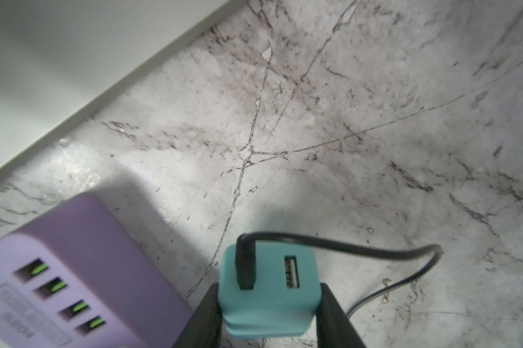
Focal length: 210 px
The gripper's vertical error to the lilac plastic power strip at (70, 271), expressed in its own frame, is 22 mm up.
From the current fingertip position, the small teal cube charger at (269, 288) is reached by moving 1 mm to the left, 15 mm up and 7 mm back.
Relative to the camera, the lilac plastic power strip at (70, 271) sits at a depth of 80 mm.
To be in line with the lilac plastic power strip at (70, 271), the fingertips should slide 75 mm to the left.
